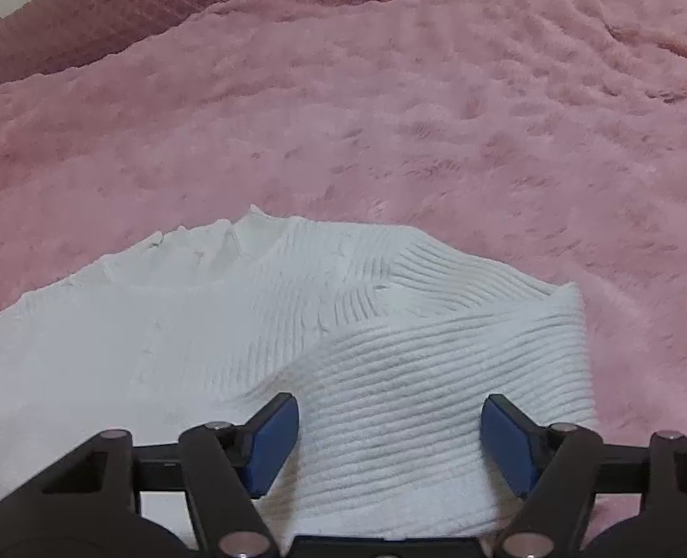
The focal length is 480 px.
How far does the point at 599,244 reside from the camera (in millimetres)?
242

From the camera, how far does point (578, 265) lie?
230mm

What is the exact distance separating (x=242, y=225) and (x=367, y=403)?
236mm

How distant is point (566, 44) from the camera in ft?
2.11

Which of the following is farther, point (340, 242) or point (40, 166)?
point (40, 166)

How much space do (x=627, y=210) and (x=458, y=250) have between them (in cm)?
11.8

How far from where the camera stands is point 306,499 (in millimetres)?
129

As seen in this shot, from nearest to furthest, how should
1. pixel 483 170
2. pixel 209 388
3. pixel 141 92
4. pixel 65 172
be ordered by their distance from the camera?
1. pixel 209 388
2. pixel 483 170
3. pixel 65 172
4. pixel 141 92

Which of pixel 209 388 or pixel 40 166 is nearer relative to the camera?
pixel 209 388

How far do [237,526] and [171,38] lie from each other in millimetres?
1147

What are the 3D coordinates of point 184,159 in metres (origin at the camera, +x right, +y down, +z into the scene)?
(-0.195, -0.145, 0.550)

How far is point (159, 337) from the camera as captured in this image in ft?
0.85

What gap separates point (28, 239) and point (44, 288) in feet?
0.63

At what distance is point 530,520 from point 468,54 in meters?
0.75

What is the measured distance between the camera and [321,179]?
400 mm

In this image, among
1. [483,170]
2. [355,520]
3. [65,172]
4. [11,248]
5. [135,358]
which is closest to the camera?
[355,520]

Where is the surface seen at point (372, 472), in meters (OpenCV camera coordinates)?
(0.008, 0.055, 0.129)

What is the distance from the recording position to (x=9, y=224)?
0.55m

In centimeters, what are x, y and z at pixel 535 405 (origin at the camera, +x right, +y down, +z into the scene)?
(5.8, 3.8, 13.4)

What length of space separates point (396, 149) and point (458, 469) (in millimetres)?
347

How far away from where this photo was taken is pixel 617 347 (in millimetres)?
177

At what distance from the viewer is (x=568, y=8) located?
27.47 inches

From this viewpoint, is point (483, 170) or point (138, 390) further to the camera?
point (483, 170)
